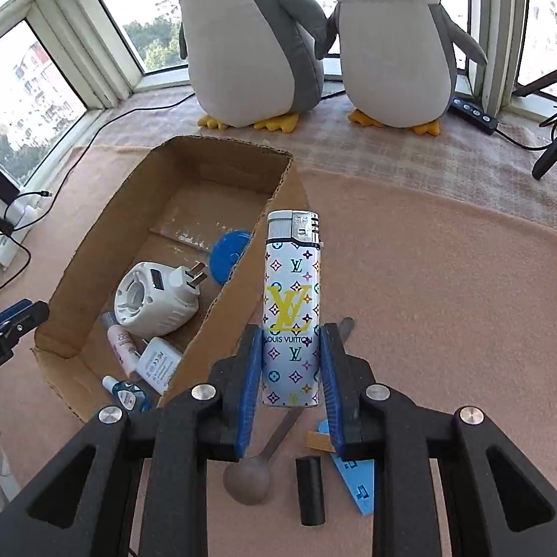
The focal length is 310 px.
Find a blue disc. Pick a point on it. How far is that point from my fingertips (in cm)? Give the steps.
Where the fingertips would meet: at (292, 339), depth ~ 12.9 cm
Blue disc: at (231, 245), depth ~ 25.3 cm
Forward = object depth - fingertip depth = 25.3 - 12.9 = 12.4 cm
Right of the fingertips ~ -4.9 cm
Down from the fingertips ~ -4.3 cm
Distance = sqrt(forward**2 + right**2 + down**2) = sqrt(12.4**2 + (-4.9)**2 + (-4.3)**2) = 14.0 cm
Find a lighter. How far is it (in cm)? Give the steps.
Location: (292, 232)
Edges: (264, 308), (319, 309)
Apparent size = sqrt((319 - 264)**2 + (309 - 308)**2) = 55 px
Actual size ~ 2.1 cm
Depth = focal length * actual size / apparent size = 310 * 2.1 / 55 = 11.8 cm
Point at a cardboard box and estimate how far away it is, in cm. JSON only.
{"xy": [197, 188], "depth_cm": 32.4}
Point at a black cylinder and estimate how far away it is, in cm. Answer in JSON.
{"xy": [309, 467], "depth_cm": 16.5}
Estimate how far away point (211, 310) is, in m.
0.18
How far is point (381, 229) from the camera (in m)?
0.25
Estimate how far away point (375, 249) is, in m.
0.25
